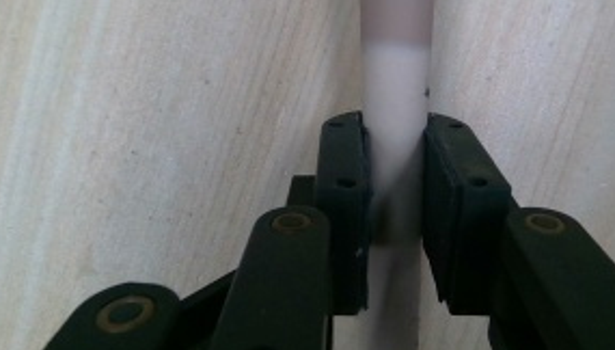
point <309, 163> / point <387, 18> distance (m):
0.045
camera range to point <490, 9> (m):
0.109
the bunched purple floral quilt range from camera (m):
Not in the image
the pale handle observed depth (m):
0.083
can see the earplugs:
No
